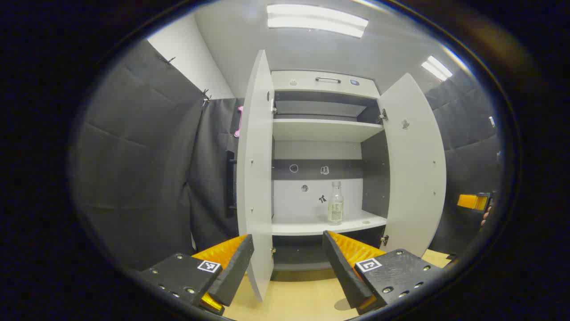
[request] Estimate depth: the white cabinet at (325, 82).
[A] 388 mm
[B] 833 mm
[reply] [A] 388 mm
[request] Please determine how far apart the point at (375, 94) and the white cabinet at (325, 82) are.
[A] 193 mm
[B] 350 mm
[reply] [A] 193 mm
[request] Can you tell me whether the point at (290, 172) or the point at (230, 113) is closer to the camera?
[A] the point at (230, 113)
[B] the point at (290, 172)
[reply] [B] the point at (290, 172)
